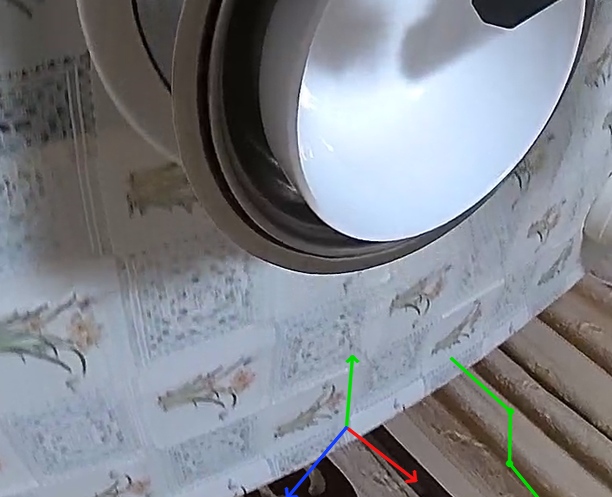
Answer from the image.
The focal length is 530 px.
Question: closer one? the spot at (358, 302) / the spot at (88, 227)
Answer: Closer: the spot at (88, 227)

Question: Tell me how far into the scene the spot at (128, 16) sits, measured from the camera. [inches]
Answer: 5.8 in or so.

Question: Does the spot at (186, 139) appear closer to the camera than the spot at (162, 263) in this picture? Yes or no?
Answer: yes

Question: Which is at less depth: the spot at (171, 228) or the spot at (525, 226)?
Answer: The spot at (171, 228) sits closer.

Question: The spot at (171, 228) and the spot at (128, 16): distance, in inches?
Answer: Approximately 5.2 in.

